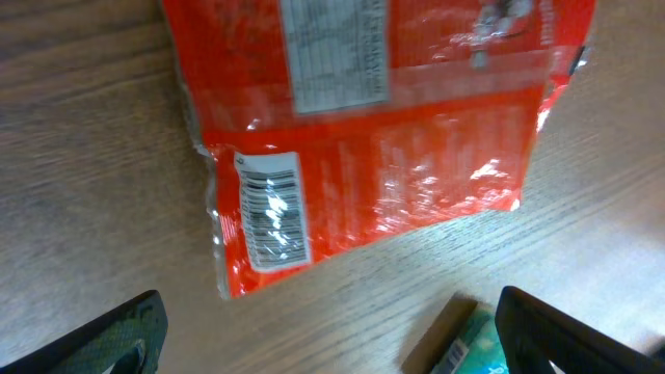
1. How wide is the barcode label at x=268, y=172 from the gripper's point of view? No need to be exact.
0.02 m
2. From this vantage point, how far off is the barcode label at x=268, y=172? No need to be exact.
0.10 m
